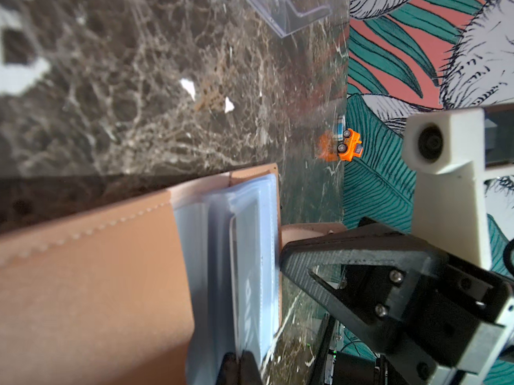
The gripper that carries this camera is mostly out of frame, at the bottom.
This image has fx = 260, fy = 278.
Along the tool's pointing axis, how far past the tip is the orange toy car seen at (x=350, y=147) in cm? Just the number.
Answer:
35.9
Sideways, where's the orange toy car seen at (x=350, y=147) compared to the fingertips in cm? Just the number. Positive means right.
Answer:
17.9
